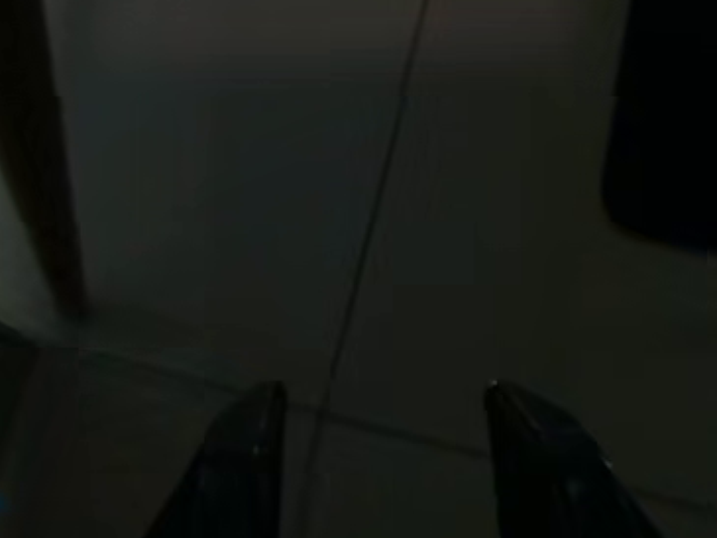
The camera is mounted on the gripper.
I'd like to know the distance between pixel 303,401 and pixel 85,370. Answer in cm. 20.1 cm
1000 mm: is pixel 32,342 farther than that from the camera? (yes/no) No
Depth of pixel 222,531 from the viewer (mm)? 75 mm
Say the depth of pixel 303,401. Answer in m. 0.696 m
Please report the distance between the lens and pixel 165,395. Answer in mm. 696 mm
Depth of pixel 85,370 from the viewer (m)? 0.701 m
